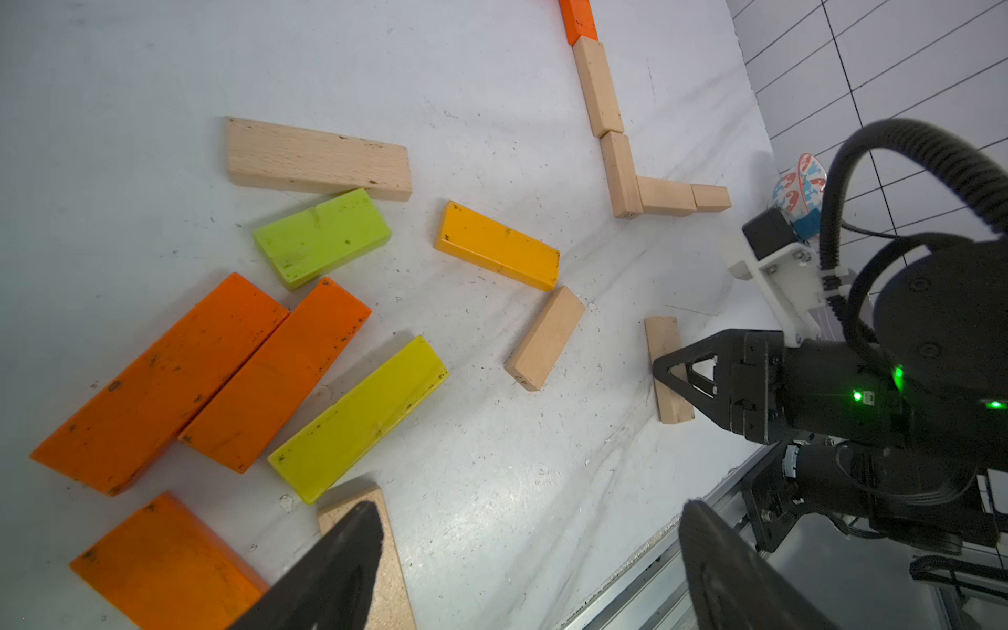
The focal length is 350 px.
width of the plain wooden block near [541, 348] in scene - 2.8 cm
the plain wooden block near [541, 348] depth - 24.7 cm
width across the long plain block near [278, 156] - 3.2 cm
the plain wooden block near [541, 348] to the long plain block near [278, 156] straight line - 18.3 cm
